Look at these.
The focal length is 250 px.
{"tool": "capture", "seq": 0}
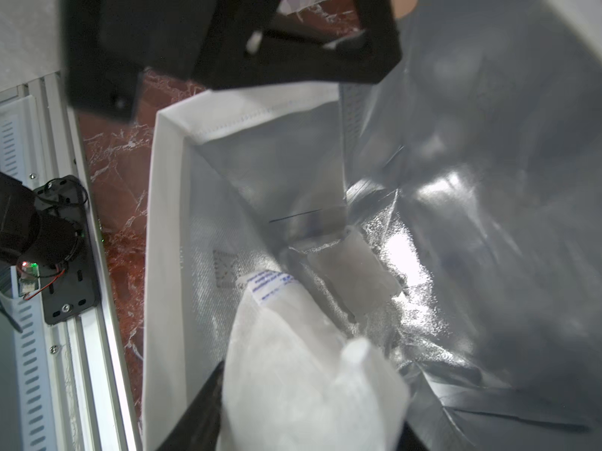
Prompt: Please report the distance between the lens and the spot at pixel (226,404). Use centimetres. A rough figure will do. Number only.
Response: 7

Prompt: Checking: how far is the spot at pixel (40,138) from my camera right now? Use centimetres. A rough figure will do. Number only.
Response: 41

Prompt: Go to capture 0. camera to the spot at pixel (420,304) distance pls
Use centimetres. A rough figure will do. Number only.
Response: 30

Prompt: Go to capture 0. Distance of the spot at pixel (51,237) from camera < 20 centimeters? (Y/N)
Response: N

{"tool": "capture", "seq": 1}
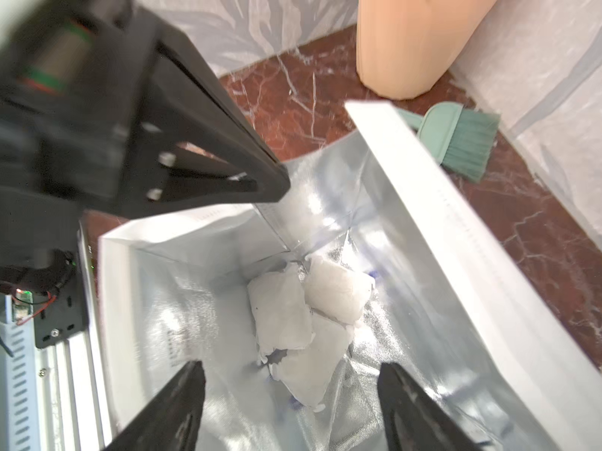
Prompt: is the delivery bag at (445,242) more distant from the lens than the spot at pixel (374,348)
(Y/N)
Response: N

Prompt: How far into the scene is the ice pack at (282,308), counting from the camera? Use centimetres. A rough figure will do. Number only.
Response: 34

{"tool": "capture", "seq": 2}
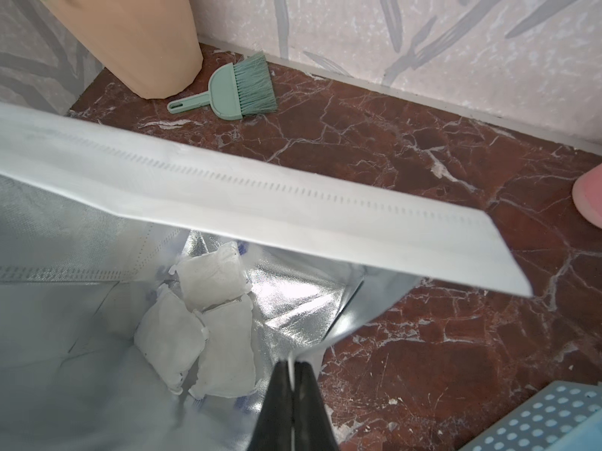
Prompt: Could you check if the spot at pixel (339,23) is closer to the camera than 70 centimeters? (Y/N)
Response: Y

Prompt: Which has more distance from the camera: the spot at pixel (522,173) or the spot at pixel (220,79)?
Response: spot at pixel (220,79)

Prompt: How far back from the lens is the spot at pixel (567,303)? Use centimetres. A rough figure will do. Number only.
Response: 32

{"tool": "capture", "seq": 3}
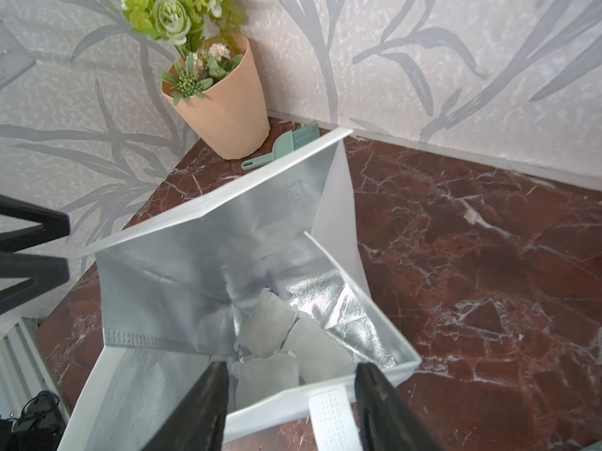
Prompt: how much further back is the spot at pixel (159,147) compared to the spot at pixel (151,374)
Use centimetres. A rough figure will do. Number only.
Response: 48

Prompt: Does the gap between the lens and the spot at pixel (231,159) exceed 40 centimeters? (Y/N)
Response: Y

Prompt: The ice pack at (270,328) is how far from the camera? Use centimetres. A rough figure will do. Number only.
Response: 38

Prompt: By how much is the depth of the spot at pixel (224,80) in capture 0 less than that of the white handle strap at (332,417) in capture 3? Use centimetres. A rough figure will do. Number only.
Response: 4

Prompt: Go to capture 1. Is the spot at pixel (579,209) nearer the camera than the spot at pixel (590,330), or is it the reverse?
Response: spot at pixel (590,330)

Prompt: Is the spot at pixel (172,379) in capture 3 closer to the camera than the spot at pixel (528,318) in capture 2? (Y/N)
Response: Y

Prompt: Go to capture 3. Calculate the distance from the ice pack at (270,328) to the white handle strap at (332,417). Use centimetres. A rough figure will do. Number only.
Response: 27

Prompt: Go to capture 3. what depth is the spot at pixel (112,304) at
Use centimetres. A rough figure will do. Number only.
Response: 19

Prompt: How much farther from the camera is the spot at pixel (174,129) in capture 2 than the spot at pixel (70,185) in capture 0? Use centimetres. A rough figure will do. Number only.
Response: 7

